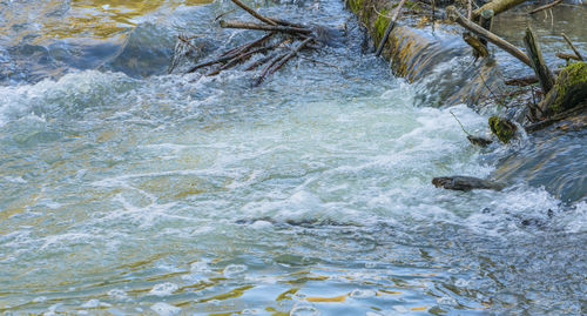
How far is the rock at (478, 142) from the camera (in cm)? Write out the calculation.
Edge pixels: (466, 137), (491, 143)
True span ≈ 24.4 cm
Apparent span = √((491 - 466)² + (143 - 137)²) = 26 px
Focal length ≈ 1180 px
Depth = focal length · true span / apparent span = 1180 · 24.4 / 26 = 1107.4 cm
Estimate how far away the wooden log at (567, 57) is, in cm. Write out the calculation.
Edge pixels: (555, 56), (582, 58)
True span ≈ 25.3 cm
Apparent span = √((582 - 555)² + (58 - 56)²) = 27 px
Depth = focal length · true span / apparent span = 1180 · 25.3 / 27 = 1105.7 cm
